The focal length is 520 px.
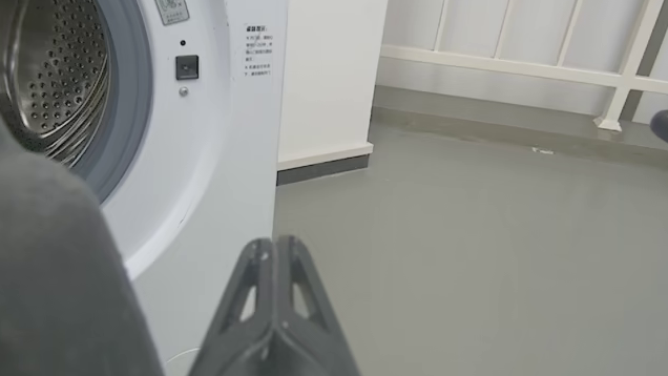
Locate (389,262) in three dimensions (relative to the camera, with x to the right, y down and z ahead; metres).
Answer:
(0.112, 0.157, 1.088)

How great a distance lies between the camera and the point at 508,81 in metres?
1.95

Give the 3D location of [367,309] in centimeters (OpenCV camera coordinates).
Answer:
(5.8, 22.4, 94.6)

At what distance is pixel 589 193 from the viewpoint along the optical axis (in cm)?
148.0

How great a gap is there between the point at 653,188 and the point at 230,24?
4.890 ft

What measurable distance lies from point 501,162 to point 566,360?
2.803ft

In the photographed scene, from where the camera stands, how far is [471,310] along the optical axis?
3.204 ft

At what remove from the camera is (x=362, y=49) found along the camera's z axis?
52.39 inches

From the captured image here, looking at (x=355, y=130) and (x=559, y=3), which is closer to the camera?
(x=355, y=130)

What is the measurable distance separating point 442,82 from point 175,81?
1.66 metres

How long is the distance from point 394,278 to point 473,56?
3.828 ft

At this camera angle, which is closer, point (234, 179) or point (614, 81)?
point (234, 179)

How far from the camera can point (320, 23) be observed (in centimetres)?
122.7

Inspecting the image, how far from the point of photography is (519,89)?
1957 millimetres

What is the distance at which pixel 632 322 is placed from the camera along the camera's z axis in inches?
39.06

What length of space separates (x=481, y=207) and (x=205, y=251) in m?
0.95

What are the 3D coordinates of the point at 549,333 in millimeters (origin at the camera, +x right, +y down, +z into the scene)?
(381, 260, 939)

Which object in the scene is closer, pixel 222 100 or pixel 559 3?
pixel 222 100

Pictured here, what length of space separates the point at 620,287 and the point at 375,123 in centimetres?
97.0

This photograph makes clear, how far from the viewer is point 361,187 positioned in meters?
1.39

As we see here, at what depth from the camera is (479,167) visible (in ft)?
5.21

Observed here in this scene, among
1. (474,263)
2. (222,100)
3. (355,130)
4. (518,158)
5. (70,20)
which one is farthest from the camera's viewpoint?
(518,158)

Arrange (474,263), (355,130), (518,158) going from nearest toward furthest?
(474,263)
(355,130)
(518,158)
